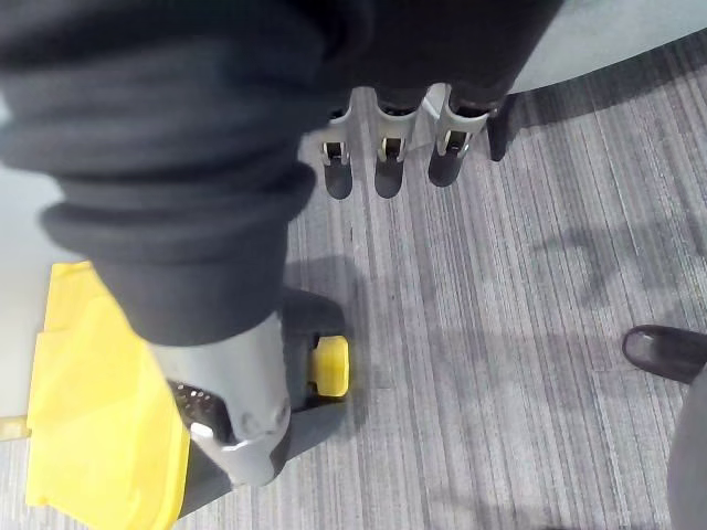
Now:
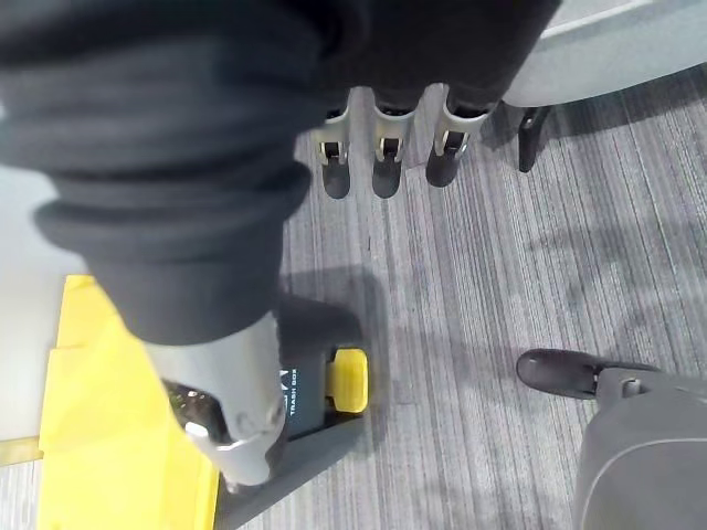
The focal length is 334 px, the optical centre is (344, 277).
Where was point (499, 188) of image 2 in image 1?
[473, 177]
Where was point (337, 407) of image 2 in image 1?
[319, 392]
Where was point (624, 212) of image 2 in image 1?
[590, 197]
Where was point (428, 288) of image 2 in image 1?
[406, 276]
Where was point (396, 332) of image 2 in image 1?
[376, 319]
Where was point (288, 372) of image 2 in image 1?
hidden
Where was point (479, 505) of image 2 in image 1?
[454, 482]
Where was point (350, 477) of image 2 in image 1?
[333, 460]
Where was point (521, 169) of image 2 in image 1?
[494, 159]
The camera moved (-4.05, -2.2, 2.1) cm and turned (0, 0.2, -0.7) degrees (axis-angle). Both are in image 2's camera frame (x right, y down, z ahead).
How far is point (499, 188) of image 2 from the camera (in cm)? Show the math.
In image 1: (473, 177)
Lens distortion: small
With the camera's turn undone = (473, 177) rotated by (0, -0.2, 0.7) degrees = (473, 179)
Disparity in x = 473 - 499 = -26 px
Pixels from centre = 473 - 344 = 129 px
Depth = (focal length × move right - pixels from centre × move ahead) / disparity = (334 × (-4.05) - 129 × 2.1) / (-26) = (-1352.7 - 270.9) / (-26) = -1623.6 / (-26) = 62.4 cm
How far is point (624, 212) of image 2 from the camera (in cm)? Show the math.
In image 1: (590, 197)
Lens distortion: small
With the camera's turn undone = (590, 197) rotated by (0, -0.2, 0.7) degrees = (589, 200)
Disparity in x = 589 - 624 = -35 px
Pixels from centre = 589 - 344 = 245 px
Depth = (focal length × move right - pixels from centre × move ahead) / disparity = (334 × (-4.05) - 245 × 2.1) / (-35) = (-1352.7 - 514.5) / (-35) = -1867.2 / (-35) = 53.3 cm
